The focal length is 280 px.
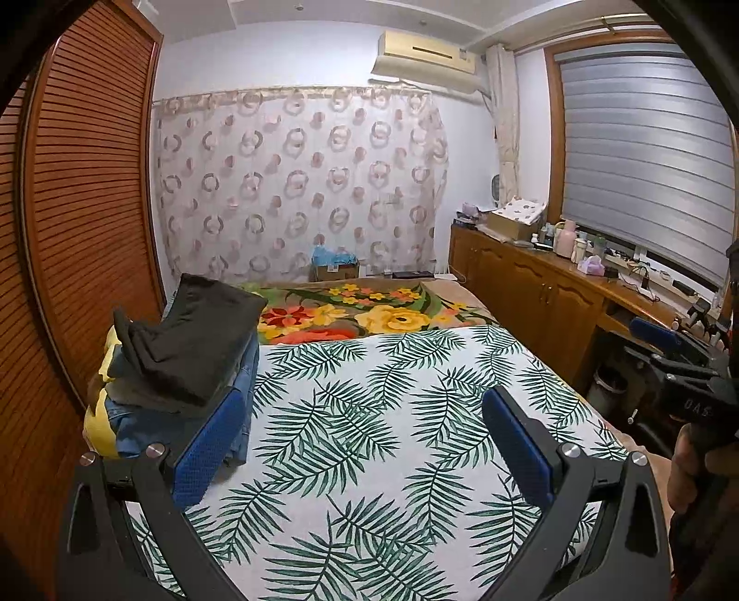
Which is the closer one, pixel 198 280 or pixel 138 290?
pixel 198 280

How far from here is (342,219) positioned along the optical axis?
2.04m

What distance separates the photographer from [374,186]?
6.488 ft

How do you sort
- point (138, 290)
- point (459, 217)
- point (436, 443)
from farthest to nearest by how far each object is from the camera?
point (459, 217)
point (138, 290)
point (436, 443)

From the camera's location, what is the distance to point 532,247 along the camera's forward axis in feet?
5.21

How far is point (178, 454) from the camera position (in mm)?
63

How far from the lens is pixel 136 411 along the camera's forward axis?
0.22m

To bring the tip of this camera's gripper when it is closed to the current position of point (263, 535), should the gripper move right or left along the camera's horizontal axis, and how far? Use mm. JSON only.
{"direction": "left", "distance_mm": 96}

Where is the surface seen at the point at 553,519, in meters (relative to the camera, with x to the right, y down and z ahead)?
(0.043, 0.047, 0.040)

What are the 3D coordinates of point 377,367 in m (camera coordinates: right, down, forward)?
(0.024, 0.091, 0.461)

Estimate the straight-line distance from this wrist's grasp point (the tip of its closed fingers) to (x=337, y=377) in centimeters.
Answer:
31.5

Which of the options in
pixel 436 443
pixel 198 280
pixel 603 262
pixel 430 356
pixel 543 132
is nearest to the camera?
pixel 436 443

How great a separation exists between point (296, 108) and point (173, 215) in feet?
3.87

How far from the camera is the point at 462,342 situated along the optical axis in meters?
0.53

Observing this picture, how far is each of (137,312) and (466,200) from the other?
7.772ft

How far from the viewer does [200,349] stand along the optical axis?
28.3cm

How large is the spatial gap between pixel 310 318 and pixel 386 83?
72.66 inches

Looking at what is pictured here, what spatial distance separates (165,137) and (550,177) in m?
2.79

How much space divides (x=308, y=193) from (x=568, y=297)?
1.79m

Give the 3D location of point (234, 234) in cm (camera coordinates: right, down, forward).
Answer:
(-93.0, -56.3, 188.8)

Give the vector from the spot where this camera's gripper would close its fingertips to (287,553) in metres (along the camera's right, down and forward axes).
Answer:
(-0.070, 0.192, 0.060)

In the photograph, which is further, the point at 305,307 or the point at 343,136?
the point at 343,136

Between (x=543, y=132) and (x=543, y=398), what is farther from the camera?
(x=543, y=132)

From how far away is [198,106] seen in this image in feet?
4.58

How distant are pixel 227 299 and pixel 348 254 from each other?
1.80 metres

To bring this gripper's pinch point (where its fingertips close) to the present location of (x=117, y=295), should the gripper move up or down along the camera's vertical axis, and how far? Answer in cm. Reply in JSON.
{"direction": "up", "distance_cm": 9.3}

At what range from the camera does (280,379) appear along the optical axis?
0.43 metres
